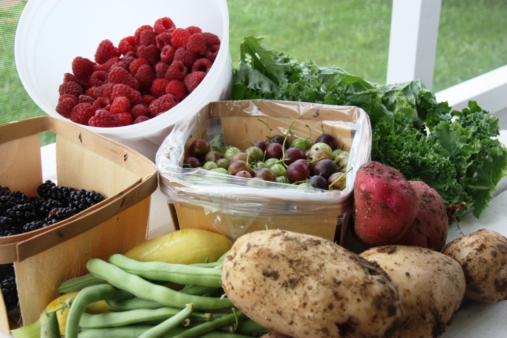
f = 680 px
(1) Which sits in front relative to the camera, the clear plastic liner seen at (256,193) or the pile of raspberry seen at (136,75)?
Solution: clear plastic liner
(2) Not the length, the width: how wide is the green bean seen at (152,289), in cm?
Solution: 1.0
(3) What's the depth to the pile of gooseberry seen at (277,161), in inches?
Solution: 20.2
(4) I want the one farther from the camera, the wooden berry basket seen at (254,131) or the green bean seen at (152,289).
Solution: wooden berry basket
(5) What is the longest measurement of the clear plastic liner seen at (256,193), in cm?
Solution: 15.0
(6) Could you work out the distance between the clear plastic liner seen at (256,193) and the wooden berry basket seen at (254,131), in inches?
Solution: 5.4
